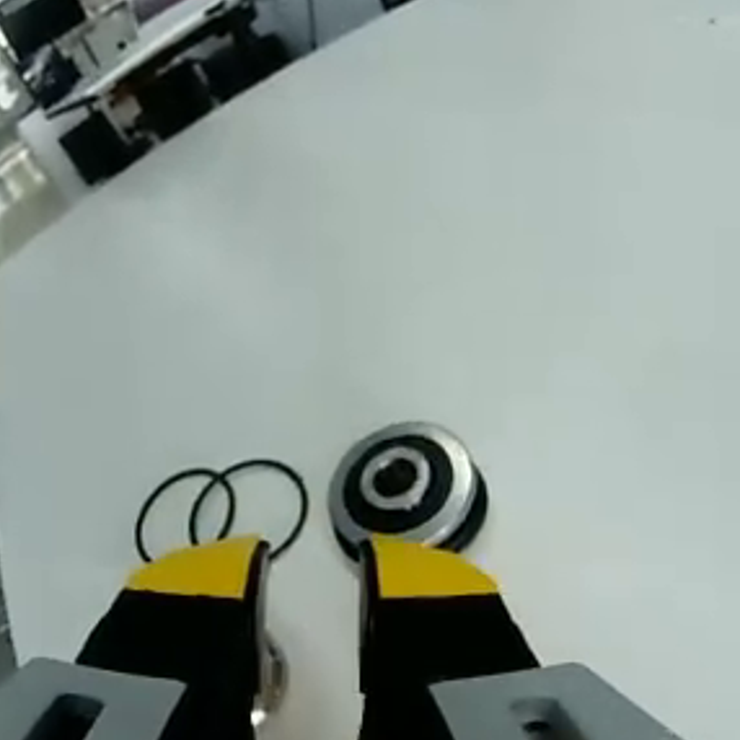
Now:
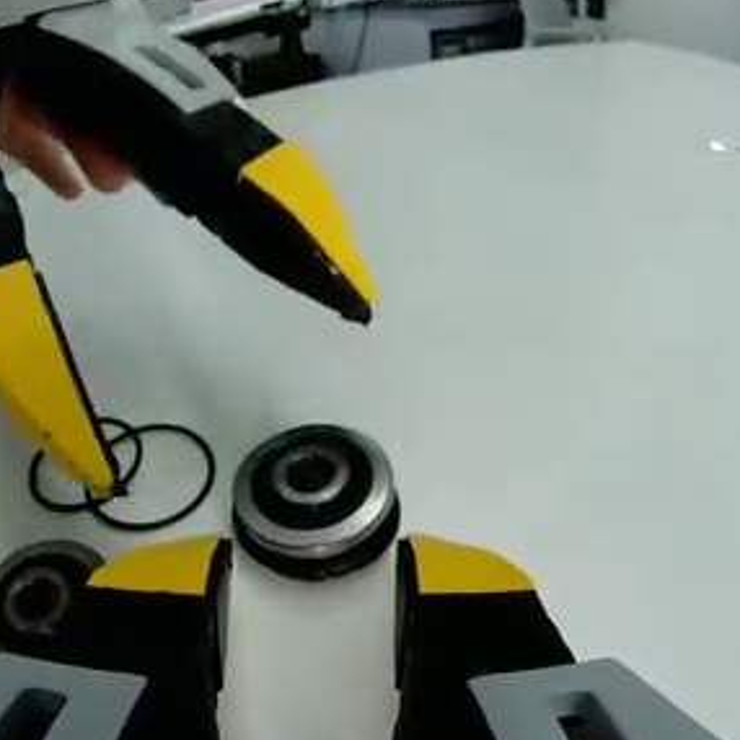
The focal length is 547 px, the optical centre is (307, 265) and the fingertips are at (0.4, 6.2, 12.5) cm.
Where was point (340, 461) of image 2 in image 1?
[418, 458]
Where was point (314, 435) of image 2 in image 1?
[389, 439]
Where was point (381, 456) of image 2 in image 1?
[454, 441]
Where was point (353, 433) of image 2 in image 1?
[422, 426]
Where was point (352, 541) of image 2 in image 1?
[448, 530]
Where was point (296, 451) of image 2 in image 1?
[376, 459]
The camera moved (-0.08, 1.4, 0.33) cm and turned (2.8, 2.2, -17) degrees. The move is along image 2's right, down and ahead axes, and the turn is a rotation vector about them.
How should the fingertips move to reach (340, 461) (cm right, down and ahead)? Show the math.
In image 1: (418, 458)
Lens distortion: too large to triangulate
Depth by eye ≈ 13.4 cm
Right of the camera ≈ 0.8 cm
Down from the camera ≈ 5.0 cm
From the fingertips = (right, down, depth) − fingertips = (0.8, 5.0, 13.4) − (0.4, 6.2, 12.5) = (0.4, -1.2, 0.9) cm
Between the fingers? maybe
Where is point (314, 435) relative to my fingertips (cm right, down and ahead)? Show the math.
In image 1: (389, 439)
Lens distortion: small
With the camera's turn undone = (389, 439) rotated by (-2.8, -2.2, 17) degrees = (310, 482)
Parallax in y = 482 − 435 = 47 px
Pixels from centre = 482 − 265 = 217 px
Depth = (focal length × move down − pixels from centre × move ahead) ÷ parallax = (547 × 1.4 − 217 × 0.33) ÷ 47 = (765.8 − 71.61) ÷ 47 = 694.19 ÷ 47 = 14.8 cm
Right of the camera ≈ 0.2 cm
Down from the camera ≈ 4.8 cm
From the fingertips = (right, down, depth) − fingertips = (0.2, 4.8, 14.8) − (0.4, 6.2, 12.5) = (-0.2, -1.4, 2.3) cm
Between the fingers? no
